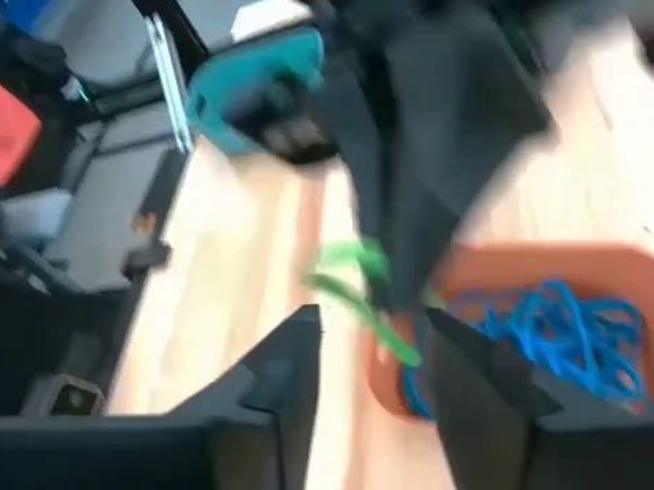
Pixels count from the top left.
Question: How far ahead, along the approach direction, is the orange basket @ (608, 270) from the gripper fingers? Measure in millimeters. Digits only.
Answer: 127

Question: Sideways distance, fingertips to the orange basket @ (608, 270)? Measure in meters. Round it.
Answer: right: 0.14

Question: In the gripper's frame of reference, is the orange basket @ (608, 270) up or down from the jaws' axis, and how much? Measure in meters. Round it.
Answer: down: 0.04

